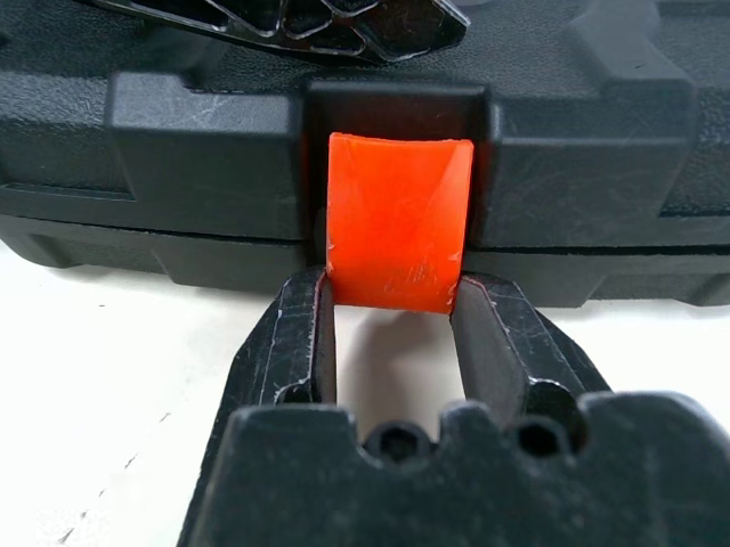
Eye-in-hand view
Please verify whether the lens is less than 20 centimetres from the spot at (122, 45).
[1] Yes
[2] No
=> 1
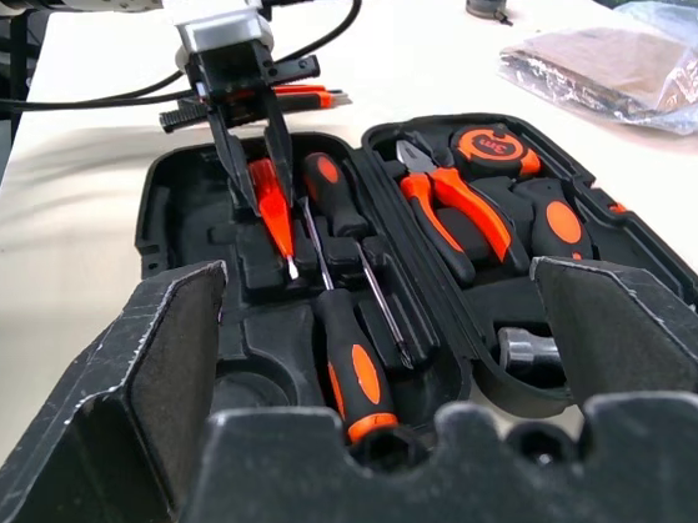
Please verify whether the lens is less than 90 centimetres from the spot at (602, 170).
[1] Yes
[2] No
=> 1
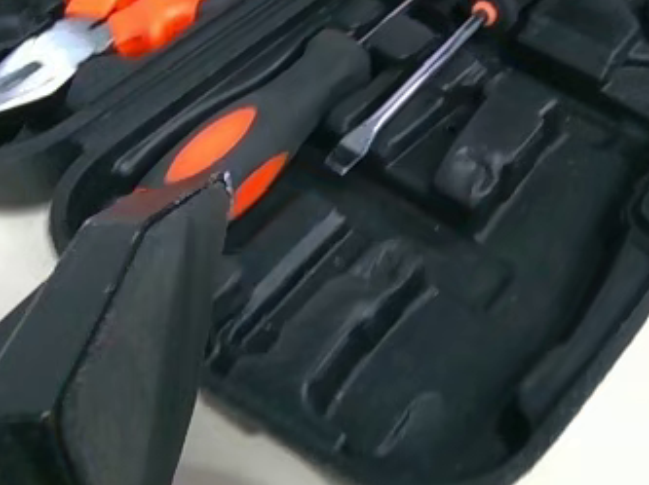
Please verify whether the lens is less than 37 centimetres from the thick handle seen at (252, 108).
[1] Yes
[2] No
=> 1
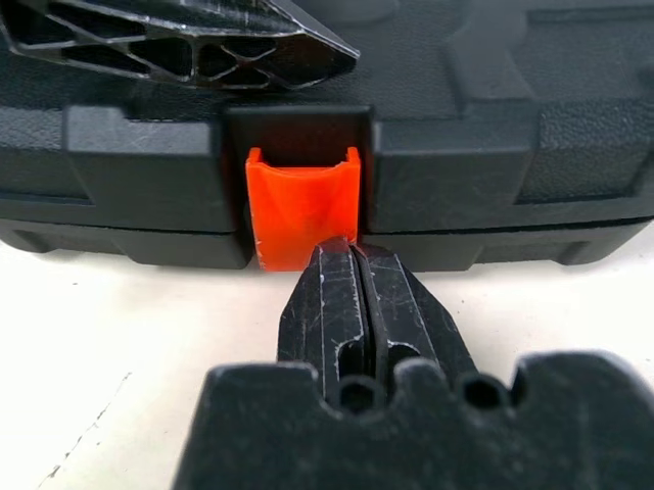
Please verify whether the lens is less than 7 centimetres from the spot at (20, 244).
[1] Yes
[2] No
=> 2
